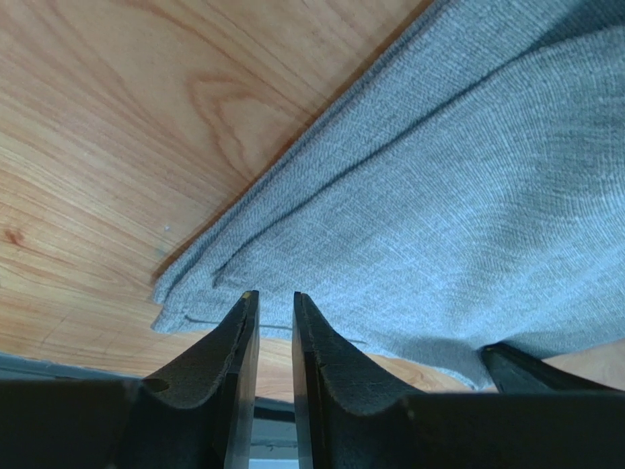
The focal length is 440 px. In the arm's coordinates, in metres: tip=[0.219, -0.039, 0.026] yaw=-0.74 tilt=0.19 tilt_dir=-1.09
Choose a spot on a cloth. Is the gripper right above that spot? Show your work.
Cloth: at (476, 209)
Where the gripper would land: (267, 257)
Error right in the image ≈ 0.076 m
Error up in the image ≈ 0.013 m
Image right, in the arm's axes = (cos(yaw), sin(yaw)) = (cos(-0.74), sin(-0.74)) = (0.738, -0.674)
Image up, in the arm's axes = (-sin(yaw), cos(yaw)) = (0.674, 0.738)
Move = error right × image right + error up × image up = 0.076 × (0.738, -0.674) + 0.013 × (0.674, 0.738) = (0.065, -0.042) m
New position = tip + move = (0.219, -0.039) + (0.065, -0.042) = (0.284, -0.081) m
Distance to move = √(0.065² + (-0.042)²) = 0.077 m
Lined up (within 0.02 m)? 0.077 ≥ 0.02, so no
